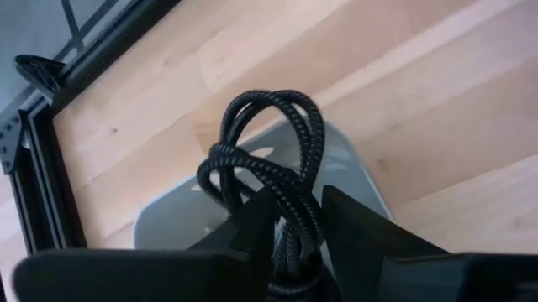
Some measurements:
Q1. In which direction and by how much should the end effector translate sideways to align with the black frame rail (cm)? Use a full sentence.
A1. For the fingers to line up with the black frame rail, the hand should shift 32.0 cm left.

